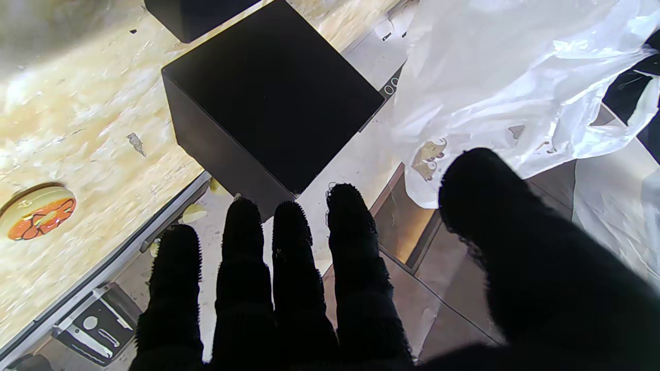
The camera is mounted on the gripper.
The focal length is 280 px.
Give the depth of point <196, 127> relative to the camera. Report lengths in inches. 9.9 inches
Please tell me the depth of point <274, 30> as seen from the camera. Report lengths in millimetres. 255 millimetres
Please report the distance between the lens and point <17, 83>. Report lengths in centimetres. 13.7 centimetres
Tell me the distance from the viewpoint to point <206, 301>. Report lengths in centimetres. 51.3 centimetres
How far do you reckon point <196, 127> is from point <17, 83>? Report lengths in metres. 0.121 metres
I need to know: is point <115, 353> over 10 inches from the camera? yes
